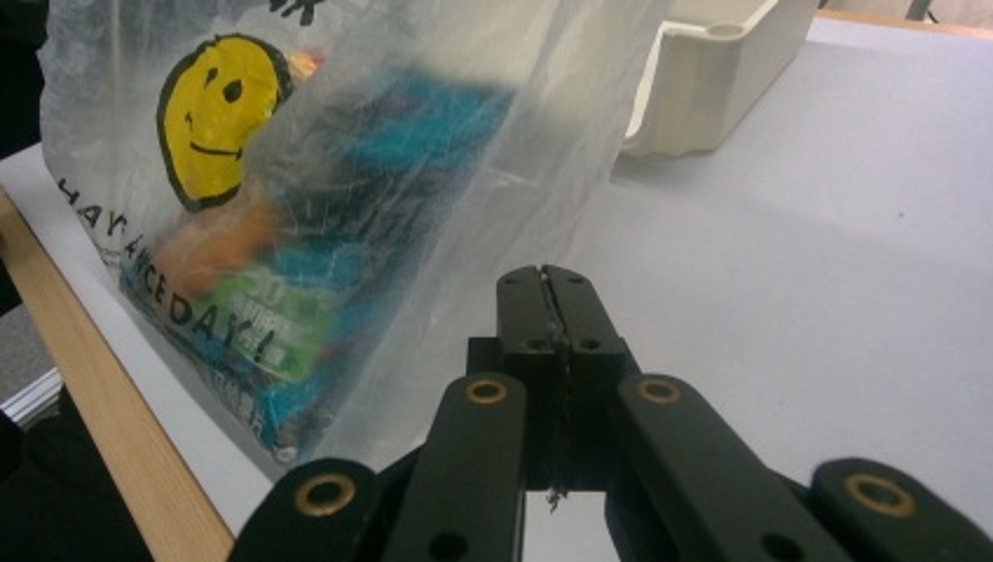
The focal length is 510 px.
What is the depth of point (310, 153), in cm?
17.3
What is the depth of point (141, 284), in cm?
23.9
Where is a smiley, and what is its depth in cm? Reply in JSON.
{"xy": [226, 90], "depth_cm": 23.1}
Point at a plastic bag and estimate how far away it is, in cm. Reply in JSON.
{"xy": [329, 158], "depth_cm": 17.2}
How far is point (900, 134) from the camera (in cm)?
28.9
